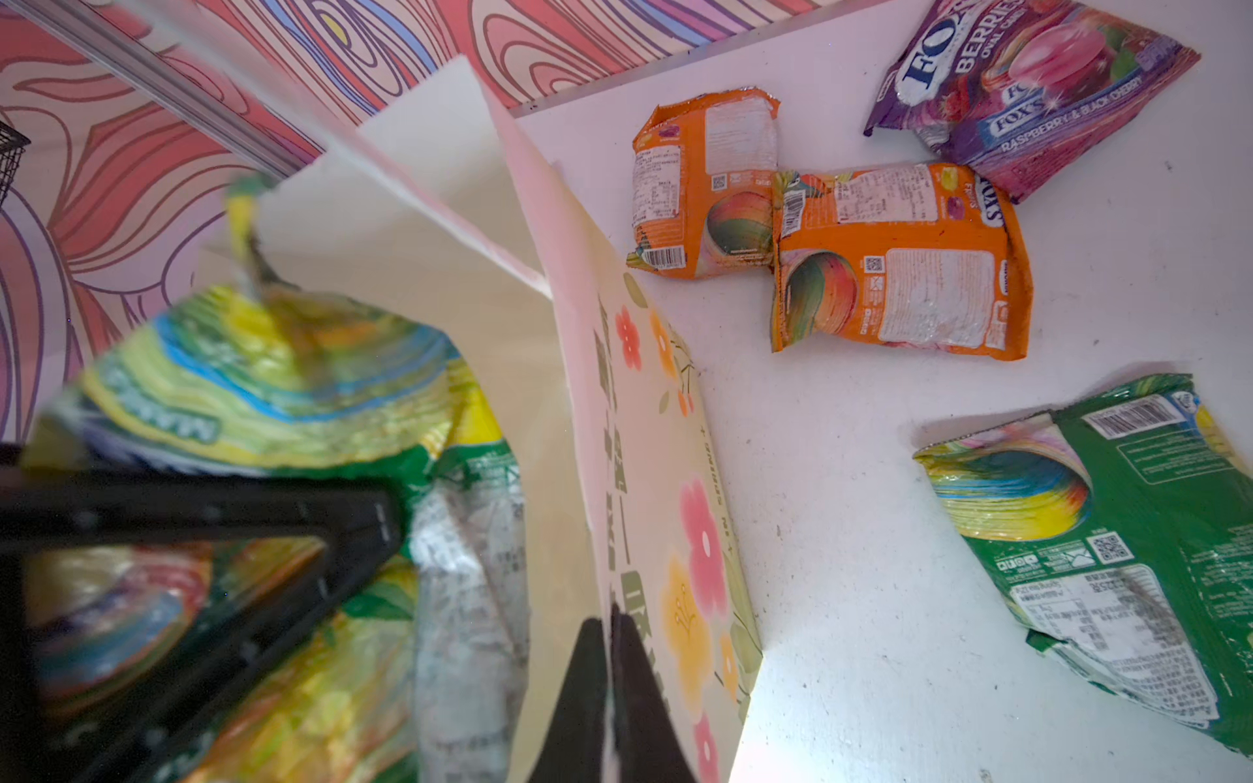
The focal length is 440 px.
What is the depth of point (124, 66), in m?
0.537
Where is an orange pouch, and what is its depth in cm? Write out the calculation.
Pixel: (902, 256)
Endpoints: (901, 345), (905, 166)
Size in the image = √((905 − 901)² + (345 − 166)²) = 179 px
True size ≈ 11.8 cm
Depth = focal length × true size / size in the image = 440 × 11.8 / 179 = 29.0 cm
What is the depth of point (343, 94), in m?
0.573
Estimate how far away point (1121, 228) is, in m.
0.269
